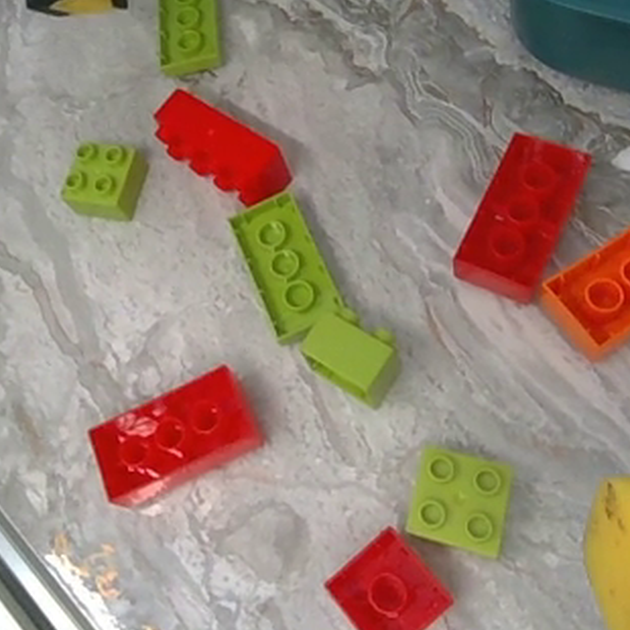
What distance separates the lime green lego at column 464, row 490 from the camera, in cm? 28.0 cm
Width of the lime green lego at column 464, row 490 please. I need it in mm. 31 mm
